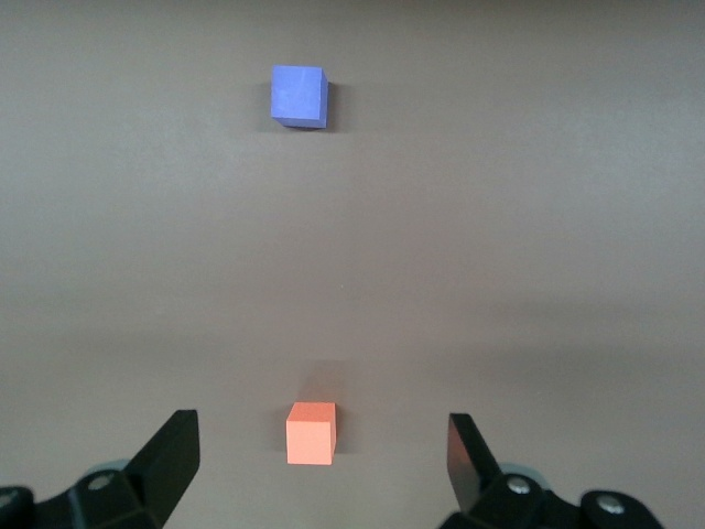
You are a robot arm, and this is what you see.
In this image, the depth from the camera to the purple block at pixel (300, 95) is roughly 20.1 inches.
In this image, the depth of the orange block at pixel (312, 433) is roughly 22.6 inches.
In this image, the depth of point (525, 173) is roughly 22.4 inches.
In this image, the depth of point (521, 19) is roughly 21.3 inches.
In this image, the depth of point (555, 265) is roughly 23.0 inches.
